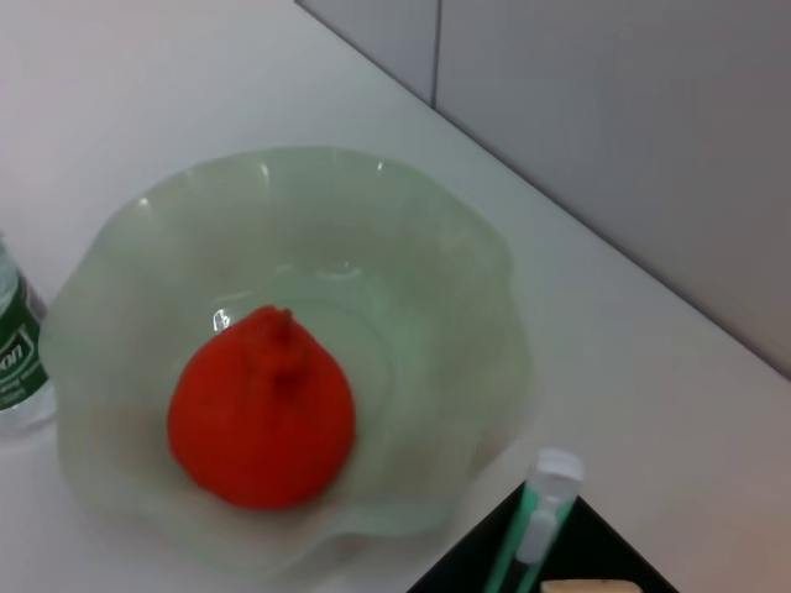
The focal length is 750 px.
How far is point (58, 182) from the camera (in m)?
0.463
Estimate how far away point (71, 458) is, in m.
0.307
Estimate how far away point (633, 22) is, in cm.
34.3
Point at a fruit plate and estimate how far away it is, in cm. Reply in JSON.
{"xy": [408, 204], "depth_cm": 39.8}
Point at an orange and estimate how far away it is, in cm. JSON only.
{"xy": [262, 412], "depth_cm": 30.9}
